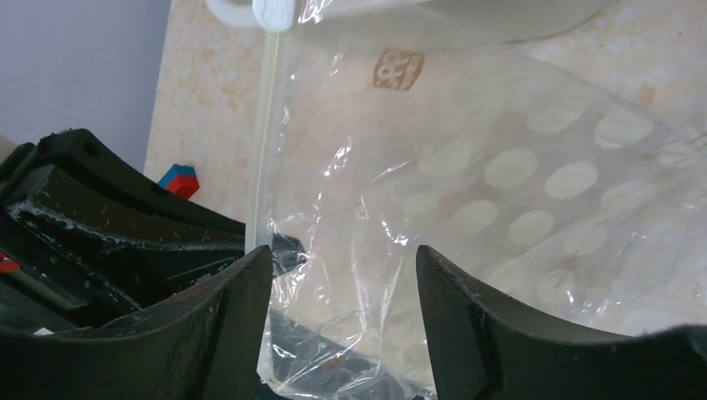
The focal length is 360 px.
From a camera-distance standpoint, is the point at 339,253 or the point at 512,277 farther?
the point at 339,253

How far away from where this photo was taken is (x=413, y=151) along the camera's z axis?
35.3cm

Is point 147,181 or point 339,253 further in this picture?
point 339,253

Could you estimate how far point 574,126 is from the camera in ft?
0.92

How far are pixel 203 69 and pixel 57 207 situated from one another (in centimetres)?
48.5

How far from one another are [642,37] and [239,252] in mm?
314

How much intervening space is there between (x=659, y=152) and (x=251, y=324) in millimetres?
291

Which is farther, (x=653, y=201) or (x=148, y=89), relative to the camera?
(x=148, y=89)

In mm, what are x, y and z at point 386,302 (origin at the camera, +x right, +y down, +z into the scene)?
(33, 100, 361)

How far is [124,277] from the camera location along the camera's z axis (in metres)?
0.16

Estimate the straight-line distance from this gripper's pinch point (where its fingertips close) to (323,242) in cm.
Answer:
25.9

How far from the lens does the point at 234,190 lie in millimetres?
496

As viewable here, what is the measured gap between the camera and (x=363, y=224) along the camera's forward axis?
14.96 inches

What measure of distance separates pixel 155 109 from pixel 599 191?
65.5 centimetres

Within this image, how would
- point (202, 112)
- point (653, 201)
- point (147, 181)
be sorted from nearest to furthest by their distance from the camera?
point (147, 181) → point (653, 201) → point (202, 112)

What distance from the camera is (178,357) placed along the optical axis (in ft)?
0.22

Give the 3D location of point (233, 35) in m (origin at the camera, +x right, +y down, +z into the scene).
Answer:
(-0.172, -0.240, 0.515)

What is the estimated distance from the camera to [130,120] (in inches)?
25.83

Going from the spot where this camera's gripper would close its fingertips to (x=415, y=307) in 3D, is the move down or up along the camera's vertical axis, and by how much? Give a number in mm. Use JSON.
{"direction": "down", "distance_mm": 80}

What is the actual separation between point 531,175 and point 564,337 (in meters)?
0.26

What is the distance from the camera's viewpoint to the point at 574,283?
0.896 ft

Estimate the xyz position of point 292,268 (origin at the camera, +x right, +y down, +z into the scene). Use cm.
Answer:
(-3.4, 3.6, 19.7)

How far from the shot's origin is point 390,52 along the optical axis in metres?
0.37

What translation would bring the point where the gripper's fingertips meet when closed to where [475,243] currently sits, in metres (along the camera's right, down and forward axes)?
(0.111, 0.016, 0.167)

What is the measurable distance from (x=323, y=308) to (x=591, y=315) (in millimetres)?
254

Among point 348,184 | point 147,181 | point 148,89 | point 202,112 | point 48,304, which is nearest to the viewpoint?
point 48,304

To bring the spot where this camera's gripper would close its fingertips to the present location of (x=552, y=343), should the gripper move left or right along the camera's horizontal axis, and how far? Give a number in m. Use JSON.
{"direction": "right", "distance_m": 0.033}
